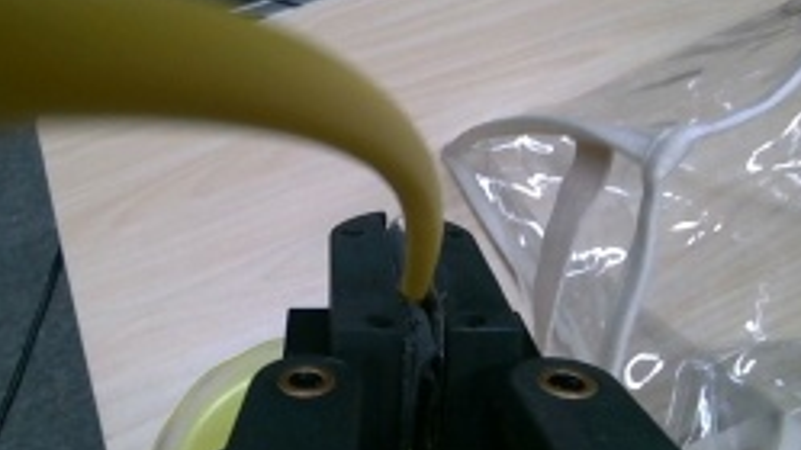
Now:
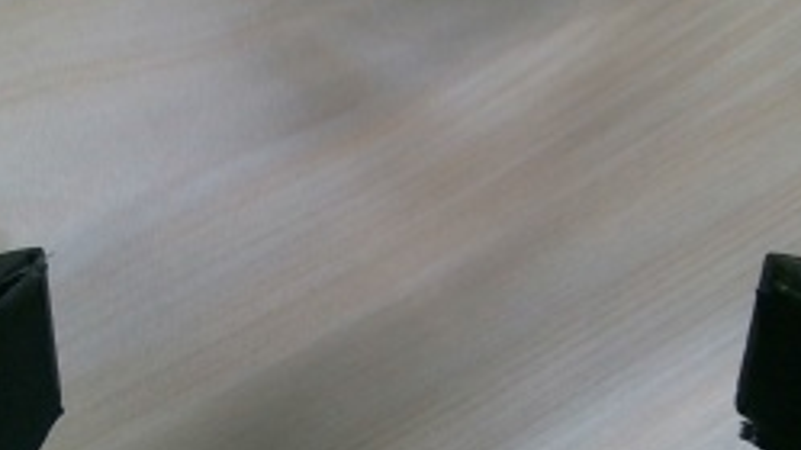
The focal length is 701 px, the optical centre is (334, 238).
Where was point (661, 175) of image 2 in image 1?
out of view
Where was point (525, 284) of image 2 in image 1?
out of view
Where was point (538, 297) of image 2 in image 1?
out of view
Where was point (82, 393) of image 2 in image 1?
out of view
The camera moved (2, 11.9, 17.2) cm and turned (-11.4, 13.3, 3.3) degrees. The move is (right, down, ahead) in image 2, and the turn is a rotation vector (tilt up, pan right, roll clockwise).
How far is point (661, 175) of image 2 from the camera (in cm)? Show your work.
In image 1: out of view, so can't triangulate
Estimated depth ≈ 17.3 cm
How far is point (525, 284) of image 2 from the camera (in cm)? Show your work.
In image 1: out of view, so can't triangulate
Estimated depth ≈ 16.2 cm
